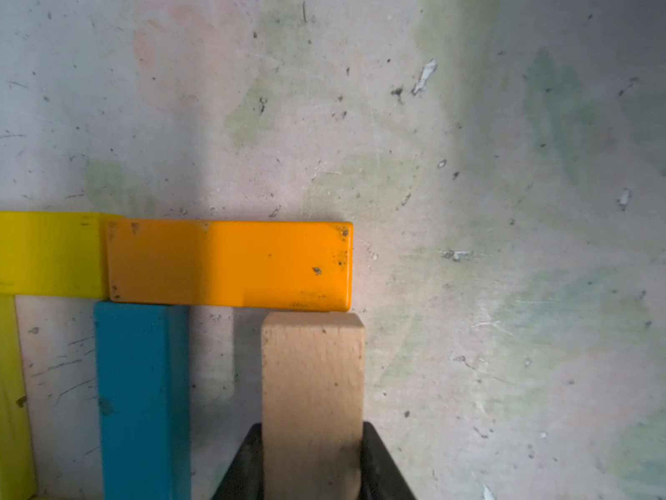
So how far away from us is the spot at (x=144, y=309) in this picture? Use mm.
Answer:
93 mm
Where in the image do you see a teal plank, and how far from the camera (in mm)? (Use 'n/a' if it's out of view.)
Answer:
(x=139, y=398), 94 mm
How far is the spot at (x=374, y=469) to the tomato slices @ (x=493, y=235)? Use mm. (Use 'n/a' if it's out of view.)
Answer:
n/a
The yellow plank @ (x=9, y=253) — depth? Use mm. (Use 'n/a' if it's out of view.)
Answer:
92 mm
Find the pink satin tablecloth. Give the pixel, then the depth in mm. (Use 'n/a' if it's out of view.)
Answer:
n/a
